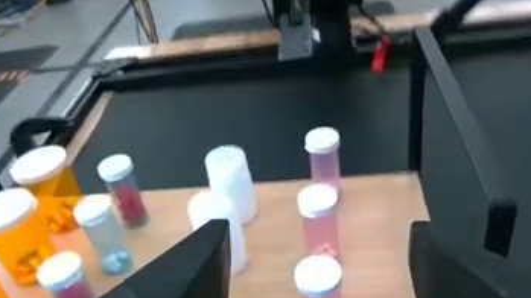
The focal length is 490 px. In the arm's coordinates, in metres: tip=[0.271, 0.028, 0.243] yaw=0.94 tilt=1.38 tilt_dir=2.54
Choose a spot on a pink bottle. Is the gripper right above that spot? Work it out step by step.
Pink bottle: pixel (318, 274)
Where the gripper would land: below the picture
Error right in the picture ≈ -0.007 m
Error up in the picture ≈ 0.121 m
Picture right, in the arm's axes = (cos(yaw), sin(yaw)) = (cos(0.94), sin(0.94)) = (0.590, 0.808)
Picture up, in the arm's axes = (-sin(yaw), cos(yaw)) = (-0.808, 0.590)
Move = error right · picture right + error up · picture up = -0.007 · (0.590, 0.808) + 0.121 · (-0.808, 0.590) = (-0.102, 0.066) m
New position = tip + move = (0.271, 0.028) + (-0.102, 0.066) = (0.169, 0.094) m
Length of the move = √((-0.102)² + 0.066²) = 0.121 m
Lined up (within 0.02 m)? 0.121 ≥ 0.02, so no
